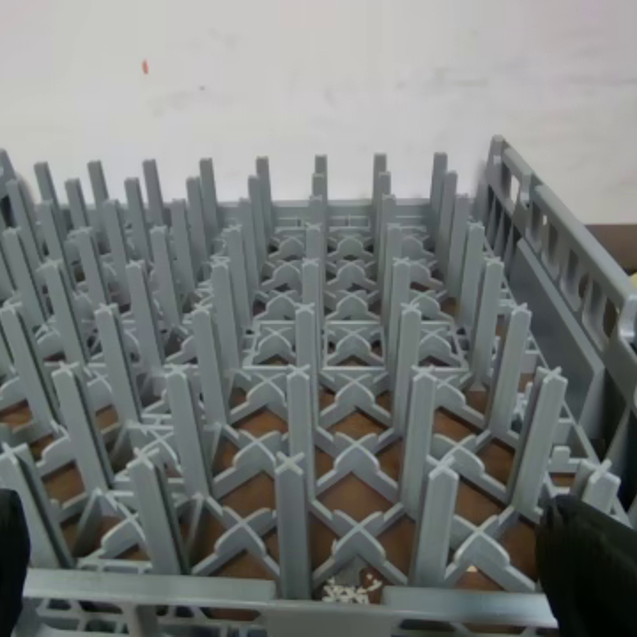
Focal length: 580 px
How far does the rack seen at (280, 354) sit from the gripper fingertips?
about 29.5 centimeters
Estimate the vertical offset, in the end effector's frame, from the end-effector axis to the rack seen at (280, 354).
down: 12.1 centimeters
